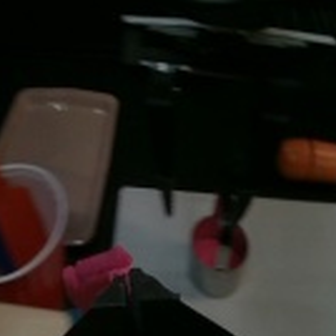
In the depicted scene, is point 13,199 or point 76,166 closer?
point 13,199

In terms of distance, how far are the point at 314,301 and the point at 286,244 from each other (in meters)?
0.054

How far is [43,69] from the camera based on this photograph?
571 mm

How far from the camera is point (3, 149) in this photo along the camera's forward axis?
1.551 feet

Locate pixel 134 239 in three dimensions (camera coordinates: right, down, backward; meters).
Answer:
(-0.036, 0.056, -0.409)

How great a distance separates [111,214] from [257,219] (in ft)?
0.515

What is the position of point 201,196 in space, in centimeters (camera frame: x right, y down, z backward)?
(3.7, 2.5, -44.9)

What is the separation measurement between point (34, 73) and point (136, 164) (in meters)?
0.208

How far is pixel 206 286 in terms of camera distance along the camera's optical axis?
370mm

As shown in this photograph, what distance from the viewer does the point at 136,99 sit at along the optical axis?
54.0cm

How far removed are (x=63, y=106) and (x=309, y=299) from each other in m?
0.345

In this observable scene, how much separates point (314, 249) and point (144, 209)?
17.8cm

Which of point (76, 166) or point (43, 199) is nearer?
point (43, 199)

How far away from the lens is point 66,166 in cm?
46.2

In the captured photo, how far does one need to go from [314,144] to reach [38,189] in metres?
0.305

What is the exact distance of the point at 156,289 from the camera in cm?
12.2

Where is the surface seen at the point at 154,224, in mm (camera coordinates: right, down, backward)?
(-15, 46, -422)

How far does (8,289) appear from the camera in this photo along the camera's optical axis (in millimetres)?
277

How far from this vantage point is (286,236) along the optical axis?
1.399 ft

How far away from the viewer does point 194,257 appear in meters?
0.368
